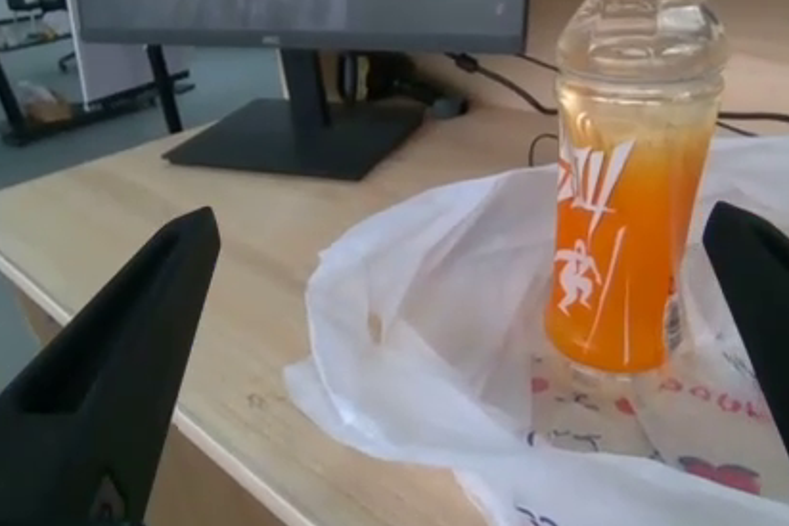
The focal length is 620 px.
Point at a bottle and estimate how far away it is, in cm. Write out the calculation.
Pixel: (642, 50)
Edge pixels: (561, 135), (708, 142)
Span in pixels = √((708 - 561)² + (142 - 135)²) = 147 px
Actual span ≈ 6.0 cm
Distance = focal length × actual span / span in pixels = 620 × 6.0 / 147 = 25.3 cm
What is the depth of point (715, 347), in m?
0.332
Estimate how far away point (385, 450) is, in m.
0.228
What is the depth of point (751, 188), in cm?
34.7
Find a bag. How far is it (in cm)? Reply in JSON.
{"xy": [625, 471], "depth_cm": 21.2}
